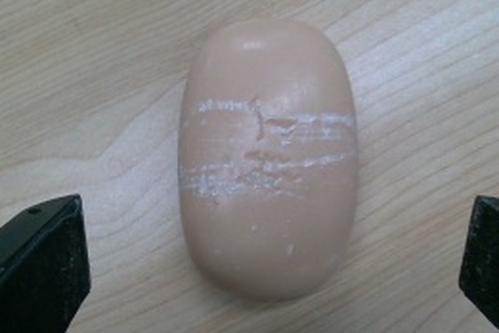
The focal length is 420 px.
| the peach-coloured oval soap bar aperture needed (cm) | 5.6 |
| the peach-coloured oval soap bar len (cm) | 9.1 |
